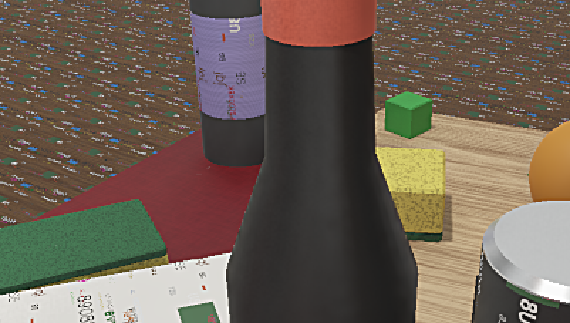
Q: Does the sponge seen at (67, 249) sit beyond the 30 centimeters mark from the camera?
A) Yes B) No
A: A
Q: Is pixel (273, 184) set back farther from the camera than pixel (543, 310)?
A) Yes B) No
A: B
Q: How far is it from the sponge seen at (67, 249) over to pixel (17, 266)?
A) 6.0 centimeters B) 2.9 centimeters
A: B
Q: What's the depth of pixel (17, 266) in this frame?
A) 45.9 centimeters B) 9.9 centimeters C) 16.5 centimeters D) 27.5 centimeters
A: A
